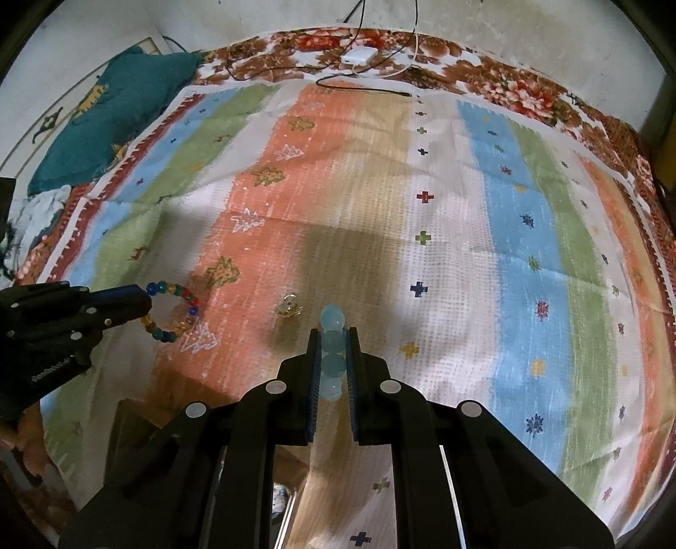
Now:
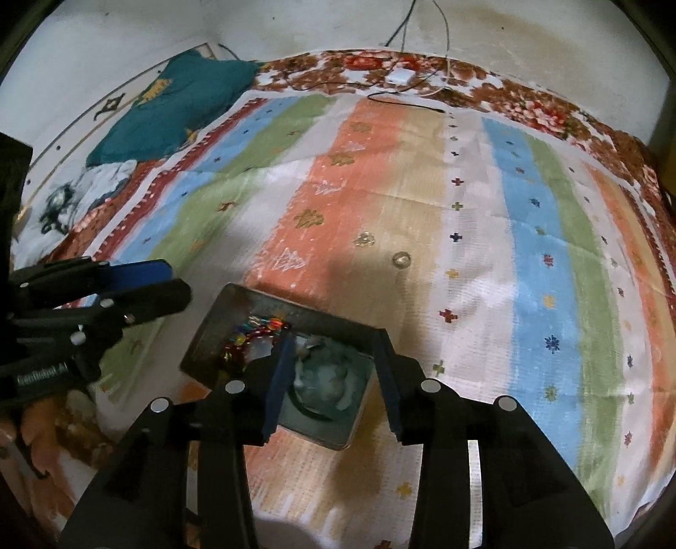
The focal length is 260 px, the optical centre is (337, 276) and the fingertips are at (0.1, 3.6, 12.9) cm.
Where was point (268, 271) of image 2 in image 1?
[178, 352]
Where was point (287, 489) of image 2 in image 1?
out of view
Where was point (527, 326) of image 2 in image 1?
[506, 410]
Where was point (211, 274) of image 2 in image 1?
[125, 352]
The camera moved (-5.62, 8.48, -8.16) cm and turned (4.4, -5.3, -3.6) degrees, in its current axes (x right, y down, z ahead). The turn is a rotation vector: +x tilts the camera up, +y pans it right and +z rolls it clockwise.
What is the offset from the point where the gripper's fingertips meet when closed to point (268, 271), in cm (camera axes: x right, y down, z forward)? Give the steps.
Match in image 1: (178, 352)
Lens distortion: too large to triangulate
Estimated depth ~ 29.3 cm
Right of the camera = (x - centre x) * depth / focal length = (268 - 337) * 29.3 / 260 = -7.8 cm
Down from the camera = (y - centre y) * depth / focal length = (271 - 276) * 29.3 / 260 = -0.6 cm
From the fingertips = (right, down, depth) - fingertips = (-7.8, -0.6, 29.3) - (0.1, 3.6, 12.9) = (-7.9, -4.2, 16.4) cm
Between the fingers? no
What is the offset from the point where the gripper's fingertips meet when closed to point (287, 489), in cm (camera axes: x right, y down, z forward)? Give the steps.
Match in image 1: out of view, so can't triangulate
Estimated depth ~ 15.8 cm
Right of the camera ~ -4.1 cm
Down from the camera ~ 17.6 cm
From the fingertips = (right, down, depth) - fingertips = (-4.1, 17.6, 15.8) - (0.1, 3.6, 12.9) = (-4.2, 14.0, 2.9) cm
Between the fingers? no
